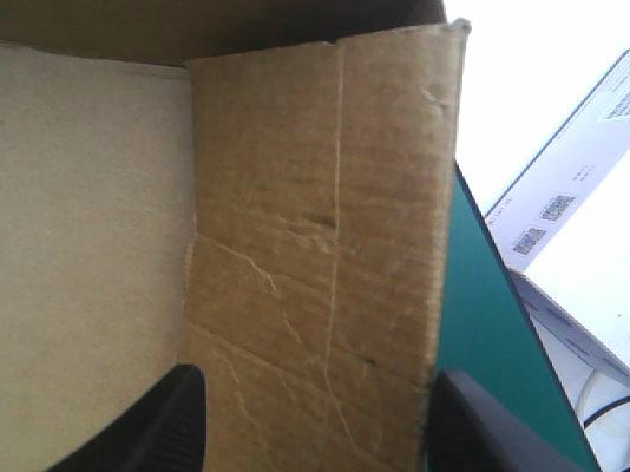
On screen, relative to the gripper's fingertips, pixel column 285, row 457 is lower.
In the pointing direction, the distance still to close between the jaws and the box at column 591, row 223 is 0.11 meters.
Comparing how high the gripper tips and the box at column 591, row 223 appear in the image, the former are lower.
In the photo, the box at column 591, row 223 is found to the right of the gripper.
